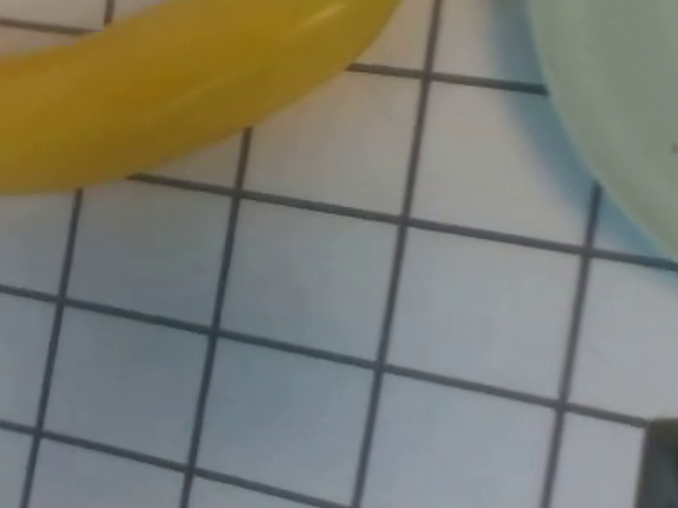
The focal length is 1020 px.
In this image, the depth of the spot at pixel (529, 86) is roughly 27.2 cm.
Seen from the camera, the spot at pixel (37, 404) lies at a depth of 29.8 cm.
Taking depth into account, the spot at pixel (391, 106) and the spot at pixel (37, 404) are 13.4 cm apart.
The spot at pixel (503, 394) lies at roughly 26.5 cm from the camera.
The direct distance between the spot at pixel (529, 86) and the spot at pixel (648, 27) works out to 3.2 cm.
